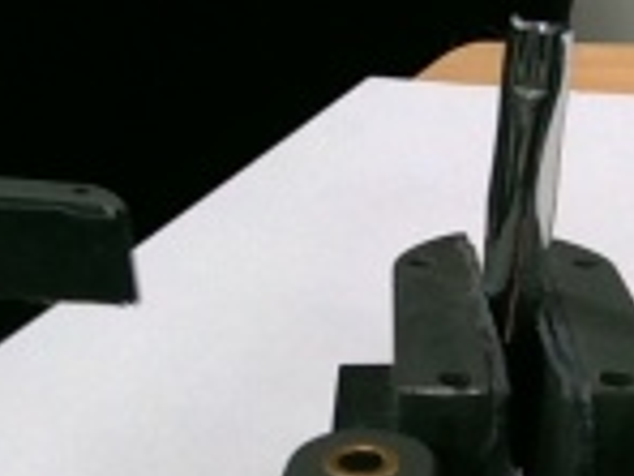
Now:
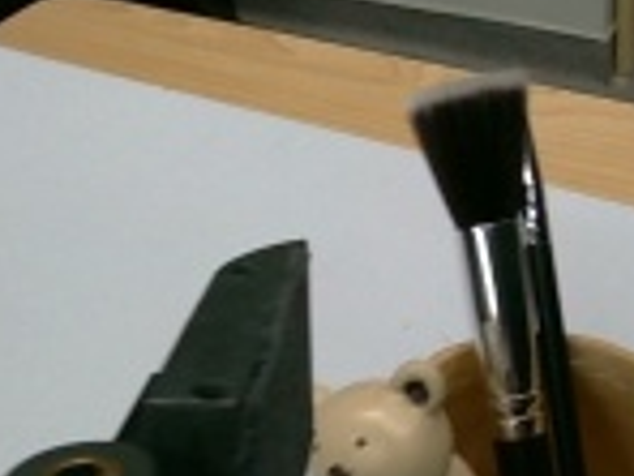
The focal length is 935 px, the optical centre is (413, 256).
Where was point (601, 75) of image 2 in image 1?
out of view
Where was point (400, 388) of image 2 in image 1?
out of view
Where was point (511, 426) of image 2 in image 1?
out of view
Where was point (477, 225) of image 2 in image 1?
out of view
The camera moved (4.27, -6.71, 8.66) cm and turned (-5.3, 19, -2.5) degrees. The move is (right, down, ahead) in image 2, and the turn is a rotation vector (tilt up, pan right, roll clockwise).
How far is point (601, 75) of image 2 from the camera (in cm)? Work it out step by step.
In image 1: out of view, so can't triangulate
Depth by eye ~ 157.0 cm
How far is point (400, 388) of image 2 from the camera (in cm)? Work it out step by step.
In image 1: out of view, so can't triangulate
Depth by eye ~ 16.4 cm
